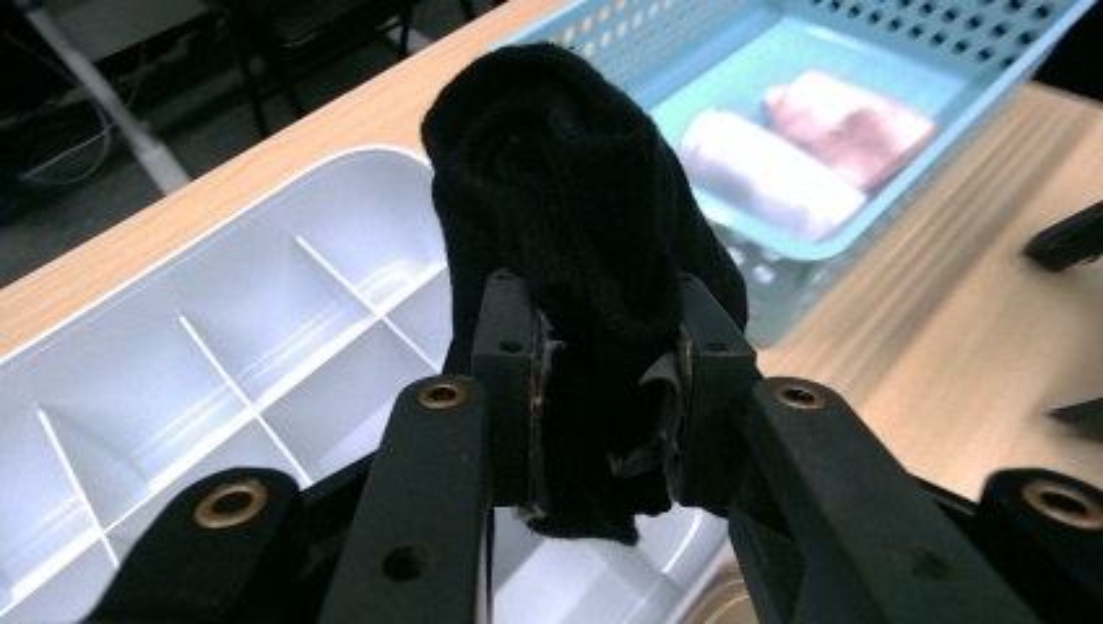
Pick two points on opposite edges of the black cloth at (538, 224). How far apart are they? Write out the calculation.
Actual span: about 7.0 cm
Endpoints: (458, 75), (654, 436)
Span in pixels = sqrt((654 - 458)^2 + (436 - 75)^2) = 411 px
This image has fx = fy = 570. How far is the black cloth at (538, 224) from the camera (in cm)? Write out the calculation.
Distance from the camera = focal length * actual span / span in pixels = 570 * 7.0 / 411 = 9.7 cm
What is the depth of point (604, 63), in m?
0.37
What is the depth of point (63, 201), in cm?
142.8
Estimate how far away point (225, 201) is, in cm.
37.6
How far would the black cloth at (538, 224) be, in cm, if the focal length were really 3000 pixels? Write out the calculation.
Distance from the camera = focal length * actual span / span in pixels = 3000 * 7.0 / 411 = 51.1 cm
